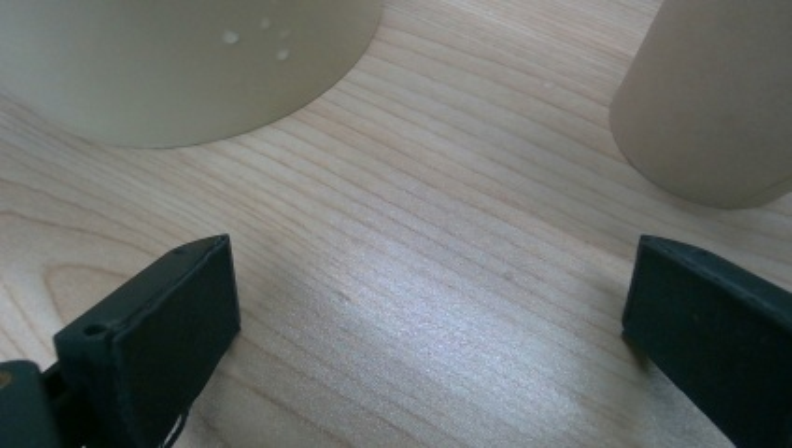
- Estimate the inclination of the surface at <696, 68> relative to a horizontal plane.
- 85°
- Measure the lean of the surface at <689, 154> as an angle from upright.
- 3°
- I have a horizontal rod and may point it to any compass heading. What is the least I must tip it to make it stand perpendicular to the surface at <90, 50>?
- 4°
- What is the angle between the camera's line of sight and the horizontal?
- 64°
